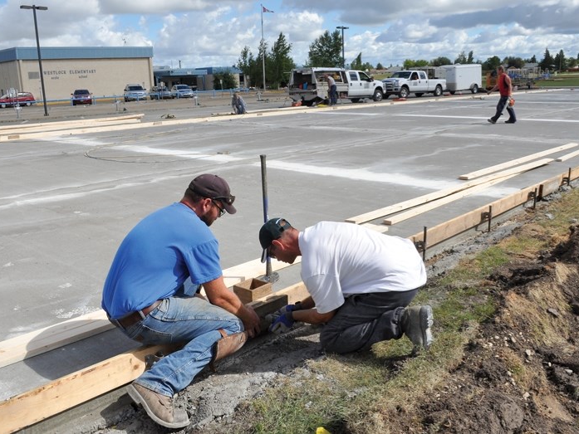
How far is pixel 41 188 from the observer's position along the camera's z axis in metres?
10.3

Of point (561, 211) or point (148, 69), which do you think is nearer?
point (561, 211)

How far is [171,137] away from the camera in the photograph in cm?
1787

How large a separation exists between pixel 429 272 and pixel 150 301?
337cm

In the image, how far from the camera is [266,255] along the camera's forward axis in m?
4.06

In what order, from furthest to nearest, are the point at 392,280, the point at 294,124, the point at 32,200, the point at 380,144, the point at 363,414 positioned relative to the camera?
the point at 294,124, the point at 380,144, the point at 32,200, the point at 392,280, the point at 363,414

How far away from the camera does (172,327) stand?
12.2 ft

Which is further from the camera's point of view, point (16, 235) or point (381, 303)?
point (16, 235)

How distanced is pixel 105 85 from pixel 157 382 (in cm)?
7153

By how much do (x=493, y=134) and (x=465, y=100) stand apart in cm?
1963

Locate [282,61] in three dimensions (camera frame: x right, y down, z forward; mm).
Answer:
(-1003, -20947, 77015)

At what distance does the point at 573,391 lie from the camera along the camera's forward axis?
3.64 metres

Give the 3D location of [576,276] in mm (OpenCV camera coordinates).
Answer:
(2631, 549, 5214)

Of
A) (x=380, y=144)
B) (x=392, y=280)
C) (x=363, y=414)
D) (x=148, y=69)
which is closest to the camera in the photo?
(x=363, y=414)

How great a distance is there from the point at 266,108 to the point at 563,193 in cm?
2608

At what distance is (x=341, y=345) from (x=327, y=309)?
0.36 metres

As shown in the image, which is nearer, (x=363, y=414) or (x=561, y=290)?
(x=363, y=414)

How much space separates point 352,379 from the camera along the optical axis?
3777mm

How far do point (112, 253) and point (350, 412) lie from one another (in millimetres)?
4174

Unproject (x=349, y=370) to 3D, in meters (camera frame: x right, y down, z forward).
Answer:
(0.41, 1.05, 3.90)

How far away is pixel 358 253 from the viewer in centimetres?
382

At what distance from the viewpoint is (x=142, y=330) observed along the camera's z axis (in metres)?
3.73

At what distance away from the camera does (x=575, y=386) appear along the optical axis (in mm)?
3650
